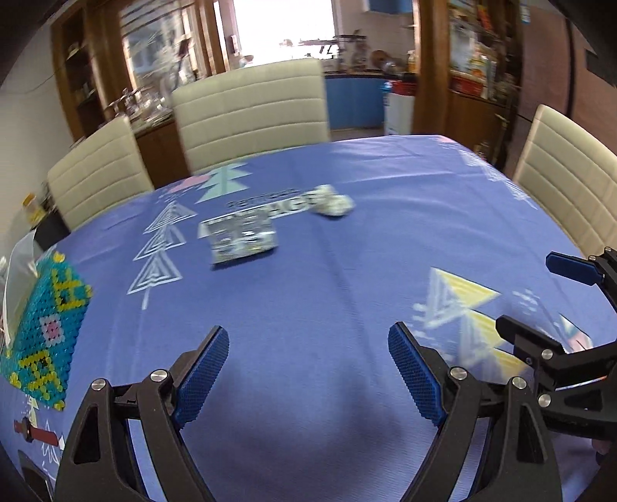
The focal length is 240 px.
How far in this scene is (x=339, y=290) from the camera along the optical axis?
0.21 metres

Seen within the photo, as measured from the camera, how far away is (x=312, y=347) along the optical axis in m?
0.18

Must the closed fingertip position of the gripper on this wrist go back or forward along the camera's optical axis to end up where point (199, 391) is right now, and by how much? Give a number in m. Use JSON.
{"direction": "back", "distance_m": 0.053}

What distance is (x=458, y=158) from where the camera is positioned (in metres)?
0.38

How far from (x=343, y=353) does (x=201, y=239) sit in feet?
0.72

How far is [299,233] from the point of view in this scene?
0.27 metres

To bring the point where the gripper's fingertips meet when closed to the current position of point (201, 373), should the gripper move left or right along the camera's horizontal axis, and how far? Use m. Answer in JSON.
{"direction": "left", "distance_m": 0.044}

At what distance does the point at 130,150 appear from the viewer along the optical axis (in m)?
0.48

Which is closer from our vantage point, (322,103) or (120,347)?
(120,347)

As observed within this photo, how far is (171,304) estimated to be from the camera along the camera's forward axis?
0.714 ft

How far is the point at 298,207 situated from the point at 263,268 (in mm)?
104

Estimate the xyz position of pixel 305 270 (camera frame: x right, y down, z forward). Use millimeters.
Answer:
(-3, 8, 231)

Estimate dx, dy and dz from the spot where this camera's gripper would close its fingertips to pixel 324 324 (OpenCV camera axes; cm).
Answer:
(1.3, 1.6, 6.0)

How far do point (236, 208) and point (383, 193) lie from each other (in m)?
0.21

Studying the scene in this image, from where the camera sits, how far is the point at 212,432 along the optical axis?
134 mm

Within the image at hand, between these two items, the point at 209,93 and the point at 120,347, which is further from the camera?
the point at 209,93

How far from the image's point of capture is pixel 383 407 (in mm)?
140

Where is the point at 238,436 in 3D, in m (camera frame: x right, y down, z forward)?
(-0.051, 0.126, 0.133)

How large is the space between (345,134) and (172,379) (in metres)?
3.03

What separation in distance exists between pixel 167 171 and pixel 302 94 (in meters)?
1.03

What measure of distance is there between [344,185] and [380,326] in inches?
8.63

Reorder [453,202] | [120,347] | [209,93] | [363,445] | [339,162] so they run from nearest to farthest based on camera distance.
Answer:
[363,445] < [120,347] < [453,202] < [339,162] < [209,93]

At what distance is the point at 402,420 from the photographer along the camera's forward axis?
0.13 m

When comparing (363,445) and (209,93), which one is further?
(209,93)

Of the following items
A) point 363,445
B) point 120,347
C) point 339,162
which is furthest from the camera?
point 339,162

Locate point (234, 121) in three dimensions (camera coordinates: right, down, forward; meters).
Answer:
(-0.189, -0.362, 0.510)

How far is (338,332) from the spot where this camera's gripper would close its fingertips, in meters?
0.06
